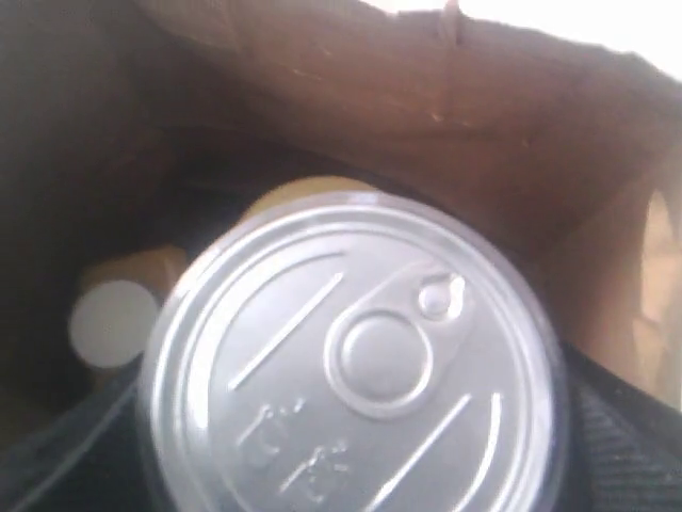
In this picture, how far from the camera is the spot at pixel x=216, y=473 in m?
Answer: 0.08 m
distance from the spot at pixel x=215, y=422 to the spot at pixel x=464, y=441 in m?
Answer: 0.04 m
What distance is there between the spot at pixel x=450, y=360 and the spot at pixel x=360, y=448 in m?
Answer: 0.02 m
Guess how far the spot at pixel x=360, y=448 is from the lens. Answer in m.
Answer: 0.08 m
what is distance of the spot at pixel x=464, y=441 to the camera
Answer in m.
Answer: 0.09 m
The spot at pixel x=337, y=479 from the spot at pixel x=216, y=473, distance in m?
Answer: 0.02 m
